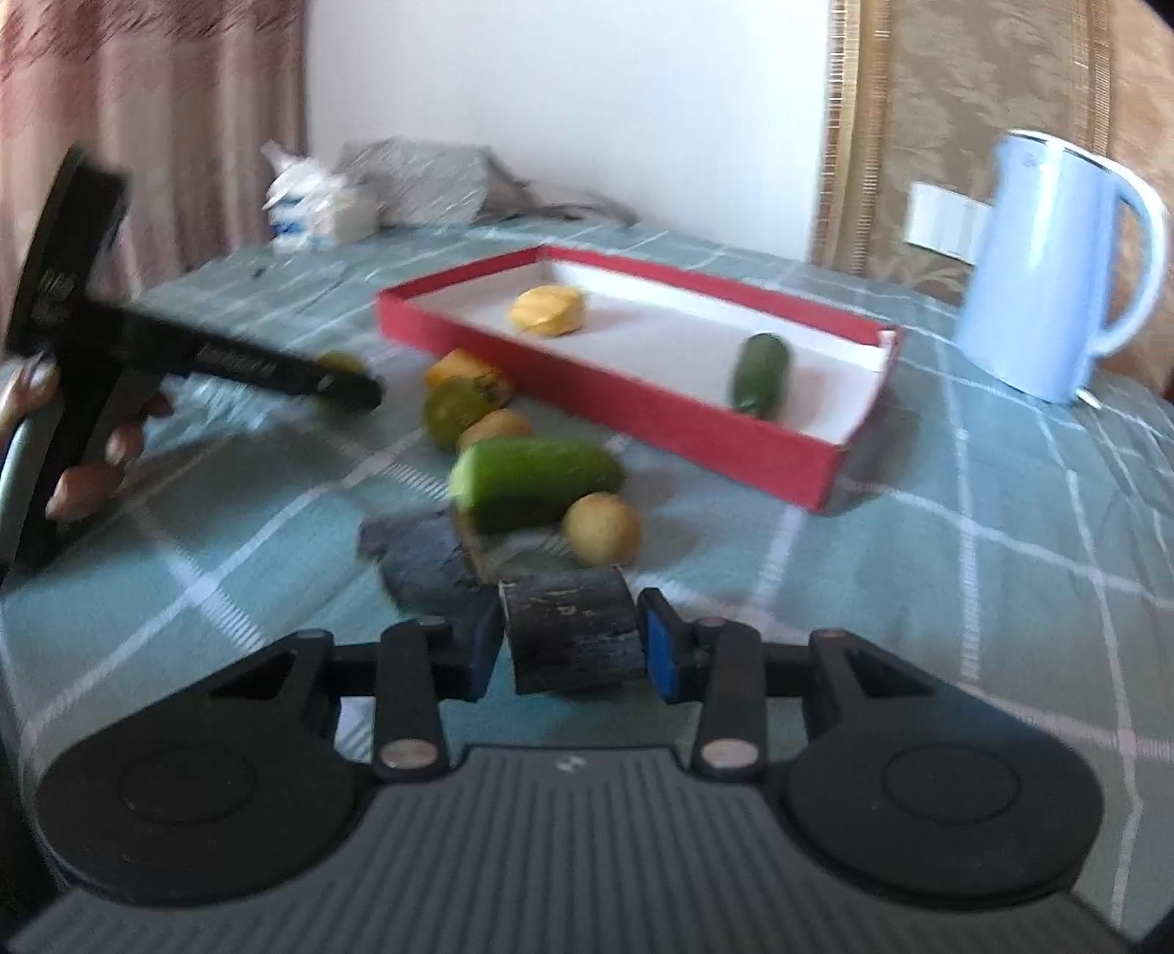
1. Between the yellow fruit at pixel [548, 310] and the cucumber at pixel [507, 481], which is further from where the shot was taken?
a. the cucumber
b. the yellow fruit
b
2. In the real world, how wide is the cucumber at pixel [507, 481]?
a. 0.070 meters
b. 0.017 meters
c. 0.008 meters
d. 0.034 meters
d
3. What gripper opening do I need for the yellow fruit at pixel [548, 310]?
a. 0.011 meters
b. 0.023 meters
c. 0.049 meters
c
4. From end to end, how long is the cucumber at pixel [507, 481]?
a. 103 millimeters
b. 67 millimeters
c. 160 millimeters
b
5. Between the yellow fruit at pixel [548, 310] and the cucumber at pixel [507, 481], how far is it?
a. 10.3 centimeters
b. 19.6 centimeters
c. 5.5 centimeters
b
